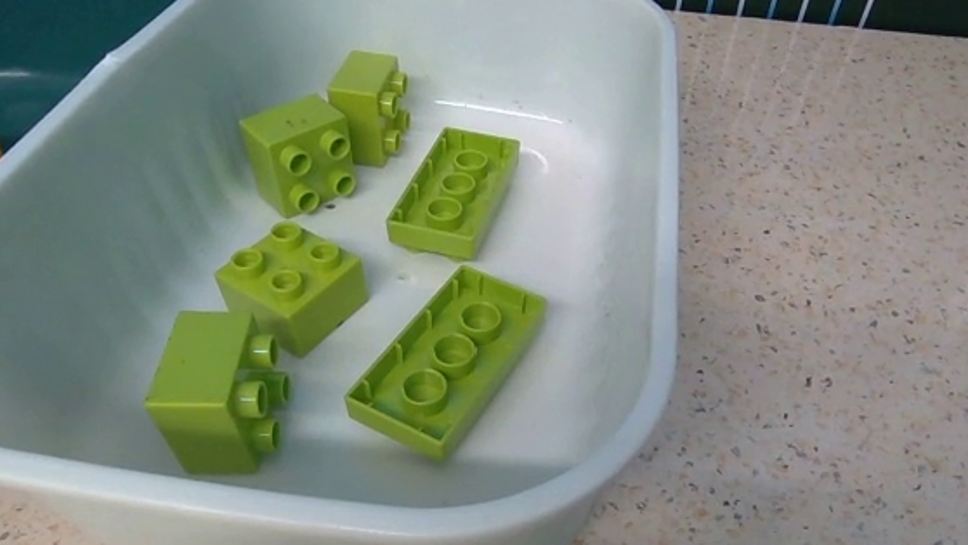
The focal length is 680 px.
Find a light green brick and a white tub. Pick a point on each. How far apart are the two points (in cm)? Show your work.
Light green brick: pixel (297, 143), depth ≈ 23.6 cm
White tub: pixel (124, 200), depth ≈ 20.1 cm
Difference across the image ≈ 4.9 cm
Depth difference = 23.6 - 20.1 = 3.5 cm
Straight-line distance = sqrt(difference across the image^2 + depth difference^2) = sqrt(4.9^2 + 3.5^2) = 6.0 cm
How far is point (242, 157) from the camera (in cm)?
25.5
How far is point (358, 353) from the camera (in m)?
0.213
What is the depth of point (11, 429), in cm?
16.5
